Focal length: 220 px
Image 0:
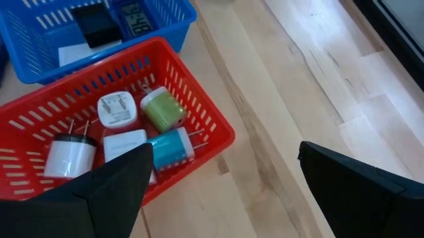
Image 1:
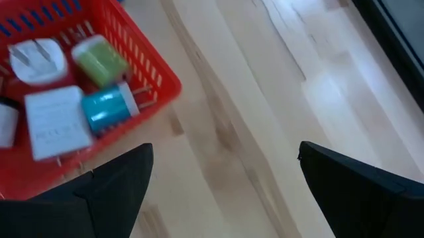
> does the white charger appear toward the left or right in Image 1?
Left.
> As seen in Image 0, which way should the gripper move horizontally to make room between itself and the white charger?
Right.
